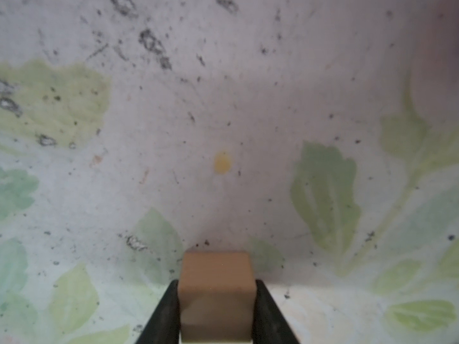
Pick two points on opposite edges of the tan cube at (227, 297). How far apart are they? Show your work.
Real size ≈ 2.9 cm
Edges: (178, 297), (255, 297)
Size in pixels = 255 - 178 = 77 px
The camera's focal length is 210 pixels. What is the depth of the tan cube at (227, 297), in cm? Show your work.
Depth = focal length · real size / size in pixels = 210 · 2.9 / 77 = 7.9 cm
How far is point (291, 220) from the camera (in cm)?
9.3
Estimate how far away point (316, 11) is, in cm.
6.8
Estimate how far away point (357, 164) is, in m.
0.085
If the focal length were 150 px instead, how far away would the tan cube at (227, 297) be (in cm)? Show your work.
Depth = focal length · real size / size in pixels = 150 · 2.9 / 77 = 5.6 cm
